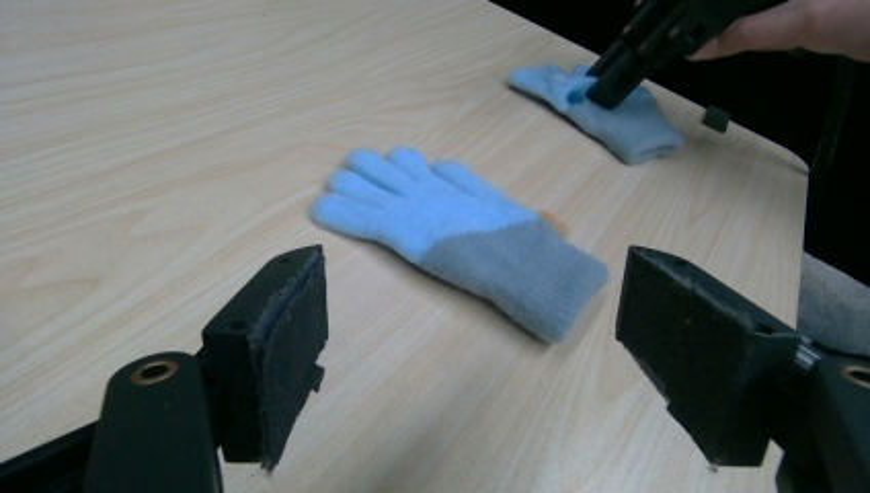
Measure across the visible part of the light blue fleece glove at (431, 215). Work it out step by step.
Real size ≈ 12.9 cm
Edge pixels: (343, 170), (591, 297)
Size in pixels = √((591 - 343)² + (297 - 170)²) = 279 px
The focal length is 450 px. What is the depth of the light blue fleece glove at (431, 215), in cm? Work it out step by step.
Depth = focal length · real size / size in pixels = 450 · 12.9 / 279 = 20.8 cm
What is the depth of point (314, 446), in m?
0.135
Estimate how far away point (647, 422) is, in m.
0.166
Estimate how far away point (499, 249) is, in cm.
19.2
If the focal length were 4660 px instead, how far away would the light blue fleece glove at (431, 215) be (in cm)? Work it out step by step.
Depth = focal length · real size / size in pixels = 4660 · 12.9 / 279 = 215.5 cm
